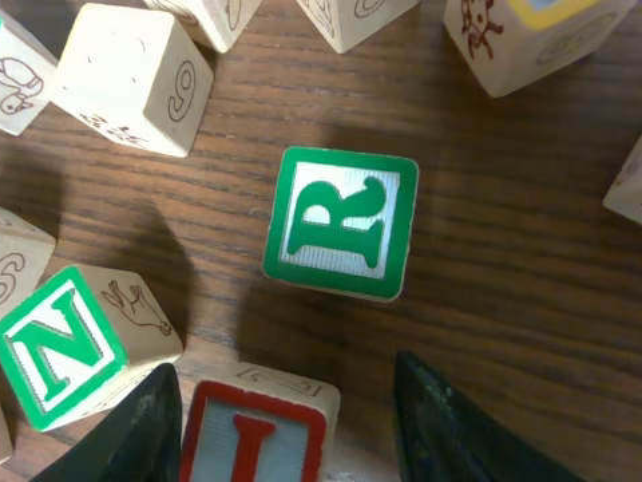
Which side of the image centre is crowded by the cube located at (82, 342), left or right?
Left.
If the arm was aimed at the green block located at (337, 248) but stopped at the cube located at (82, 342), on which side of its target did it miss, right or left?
Left.
